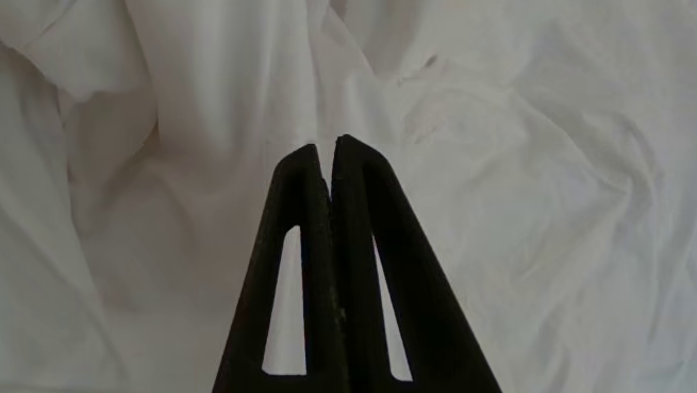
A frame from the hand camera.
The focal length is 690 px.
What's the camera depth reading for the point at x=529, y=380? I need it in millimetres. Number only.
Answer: 331
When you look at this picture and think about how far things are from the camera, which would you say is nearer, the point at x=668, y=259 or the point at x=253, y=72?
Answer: point at x=253, y=72
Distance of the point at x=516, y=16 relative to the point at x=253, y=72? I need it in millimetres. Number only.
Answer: 214
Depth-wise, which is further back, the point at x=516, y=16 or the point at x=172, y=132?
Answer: point at x=516, y=16
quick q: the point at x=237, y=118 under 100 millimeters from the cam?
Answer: no
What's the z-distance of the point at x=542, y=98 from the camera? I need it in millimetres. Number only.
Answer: 356
